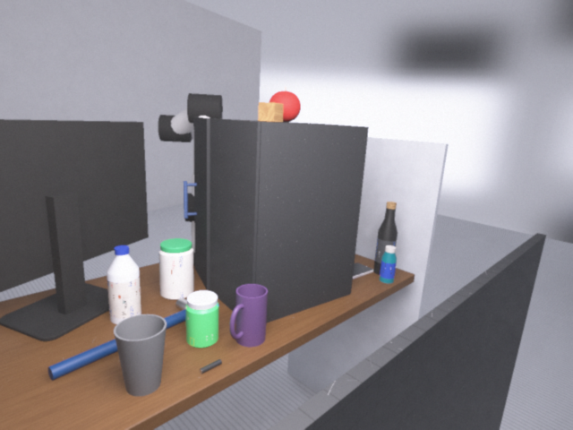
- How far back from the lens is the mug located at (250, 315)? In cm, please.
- Maybe 76 cm.
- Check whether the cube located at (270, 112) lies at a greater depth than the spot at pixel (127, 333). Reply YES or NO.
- YES
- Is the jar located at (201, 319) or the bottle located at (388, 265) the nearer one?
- It looks like the jar is nearer.
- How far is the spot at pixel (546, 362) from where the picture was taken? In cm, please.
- About 200 cm from the camera.
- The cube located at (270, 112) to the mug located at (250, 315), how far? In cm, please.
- approx 45 cm
